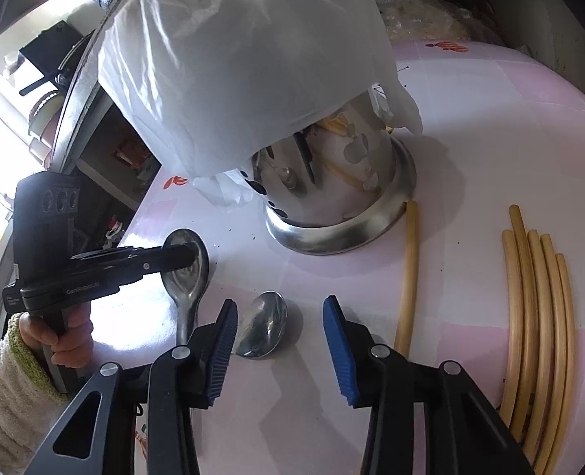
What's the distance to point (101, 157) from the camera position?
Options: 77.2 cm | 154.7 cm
77.2 cm
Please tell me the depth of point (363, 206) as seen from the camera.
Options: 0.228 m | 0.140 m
0.140 m
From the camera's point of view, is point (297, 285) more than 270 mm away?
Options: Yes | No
No
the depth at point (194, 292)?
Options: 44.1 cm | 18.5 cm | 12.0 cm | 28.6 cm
18.5 cm
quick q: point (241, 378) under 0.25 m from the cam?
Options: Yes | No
Yes
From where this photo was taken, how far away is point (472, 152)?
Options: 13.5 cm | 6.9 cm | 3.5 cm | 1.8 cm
13.5 cm
